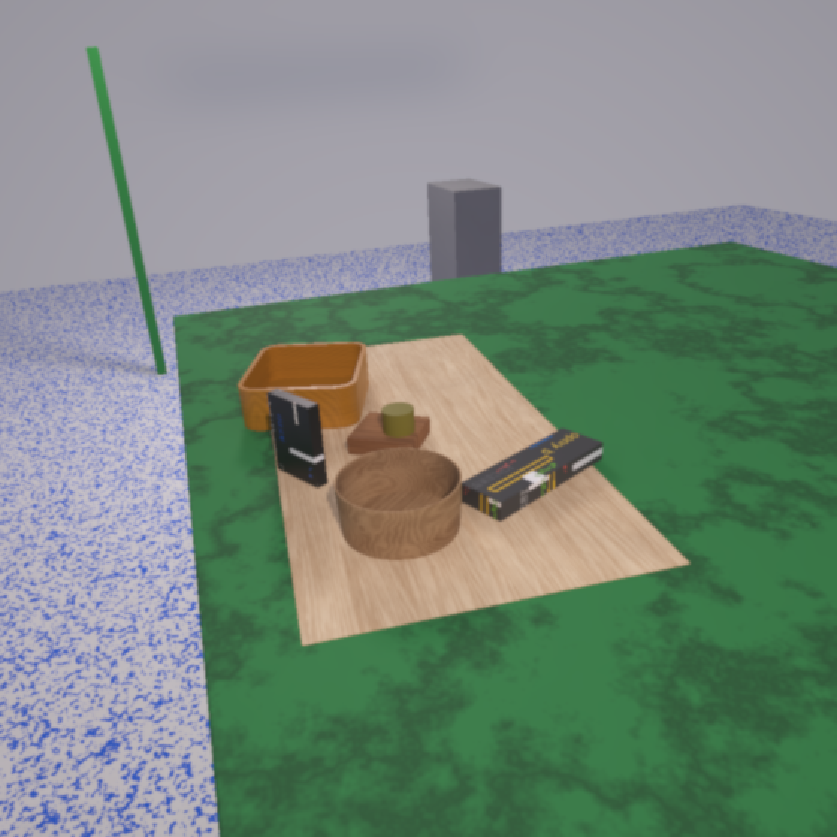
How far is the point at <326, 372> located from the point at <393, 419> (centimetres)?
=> 21.9
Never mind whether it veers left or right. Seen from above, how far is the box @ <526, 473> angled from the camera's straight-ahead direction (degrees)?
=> 49
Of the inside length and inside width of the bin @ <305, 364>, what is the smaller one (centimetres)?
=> 11.6
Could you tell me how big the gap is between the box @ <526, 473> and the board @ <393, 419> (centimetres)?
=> 8.4
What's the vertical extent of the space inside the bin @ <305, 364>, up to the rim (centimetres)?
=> 4.2
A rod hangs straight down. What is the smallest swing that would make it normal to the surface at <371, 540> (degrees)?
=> 86
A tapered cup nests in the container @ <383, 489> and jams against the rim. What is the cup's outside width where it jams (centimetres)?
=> 9.7
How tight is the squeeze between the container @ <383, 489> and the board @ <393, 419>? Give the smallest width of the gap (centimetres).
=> 5.8
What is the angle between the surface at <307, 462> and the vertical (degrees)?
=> 0
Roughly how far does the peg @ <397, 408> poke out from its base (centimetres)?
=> 2.3
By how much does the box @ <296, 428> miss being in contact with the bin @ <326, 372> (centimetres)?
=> 7.5
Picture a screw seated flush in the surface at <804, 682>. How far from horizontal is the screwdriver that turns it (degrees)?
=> 90
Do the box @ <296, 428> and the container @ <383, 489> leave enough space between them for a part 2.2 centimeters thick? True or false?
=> true
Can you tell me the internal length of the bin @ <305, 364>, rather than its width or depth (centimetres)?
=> 13.1
